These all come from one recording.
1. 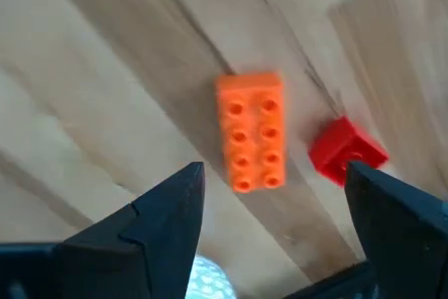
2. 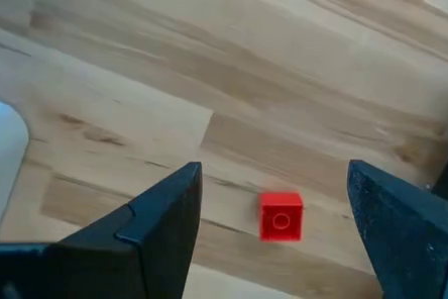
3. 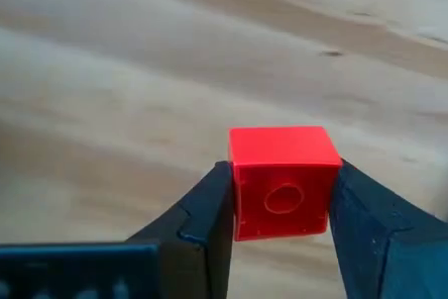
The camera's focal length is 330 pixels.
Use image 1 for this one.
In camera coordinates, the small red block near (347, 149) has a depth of 18.2 centimeters.
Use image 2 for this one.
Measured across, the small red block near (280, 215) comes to 3.4 centimeters.
